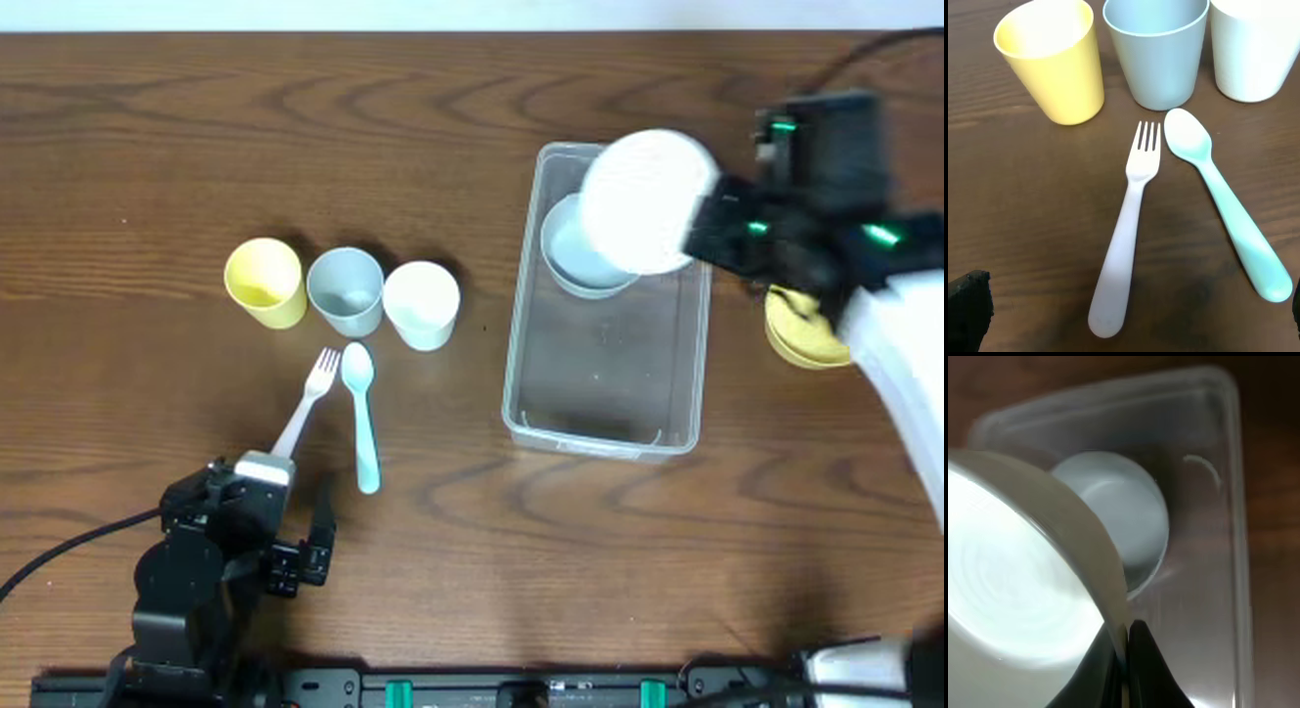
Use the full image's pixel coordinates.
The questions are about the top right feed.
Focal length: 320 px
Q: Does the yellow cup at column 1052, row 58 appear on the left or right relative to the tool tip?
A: left
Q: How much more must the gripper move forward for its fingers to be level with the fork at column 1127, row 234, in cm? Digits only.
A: 10.9
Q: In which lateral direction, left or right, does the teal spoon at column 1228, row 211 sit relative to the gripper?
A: right
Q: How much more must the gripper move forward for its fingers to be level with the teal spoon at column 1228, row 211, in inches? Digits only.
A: 4.4
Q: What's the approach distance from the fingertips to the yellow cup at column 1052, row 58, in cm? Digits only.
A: 16.1
